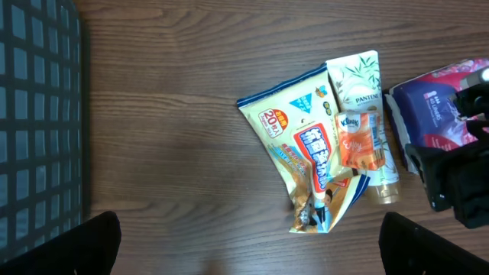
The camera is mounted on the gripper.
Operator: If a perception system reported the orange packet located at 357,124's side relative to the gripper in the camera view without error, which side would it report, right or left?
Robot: Right.
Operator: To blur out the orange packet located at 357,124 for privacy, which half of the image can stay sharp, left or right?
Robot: Left.
